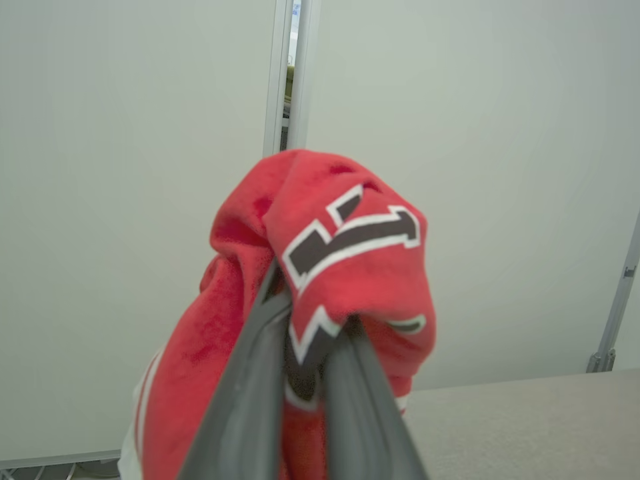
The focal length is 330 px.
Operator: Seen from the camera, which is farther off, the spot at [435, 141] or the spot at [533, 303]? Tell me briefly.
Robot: I think the spot at [533, 303].
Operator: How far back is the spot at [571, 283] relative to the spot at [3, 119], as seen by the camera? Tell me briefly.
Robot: Just about 48.9 centimeters.
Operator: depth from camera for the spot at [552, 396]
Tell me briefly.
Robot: Approximately 54.5 centimeters.
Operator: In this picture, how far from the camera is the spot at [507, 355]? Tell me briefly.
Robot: Close to 93.1 centimeters.
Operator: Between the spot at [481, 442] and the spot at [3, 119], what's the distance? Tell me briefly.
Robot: Roughly 81.1 centimeters in a straight line.
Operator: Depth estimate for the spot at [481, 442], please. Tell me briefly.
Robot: Maybe 40.3 centimeters.
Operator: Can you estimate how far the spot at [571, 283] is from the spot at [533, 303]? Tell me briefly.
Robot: About 14.5 centimeters apart.
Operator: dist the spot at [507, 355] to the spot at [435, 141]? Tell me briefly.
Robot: About 64.9 centimeters.
